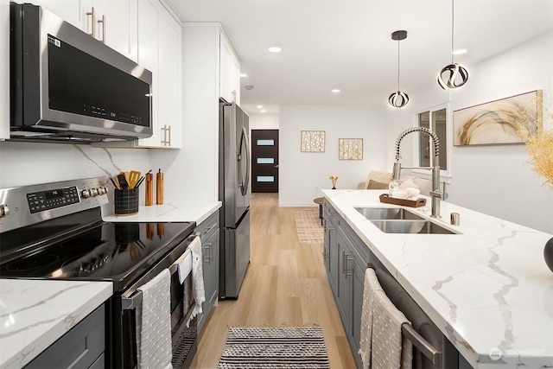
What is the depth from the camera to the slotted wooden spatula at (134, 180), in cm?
213.7
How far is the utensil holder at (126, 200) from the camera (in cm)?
208.0
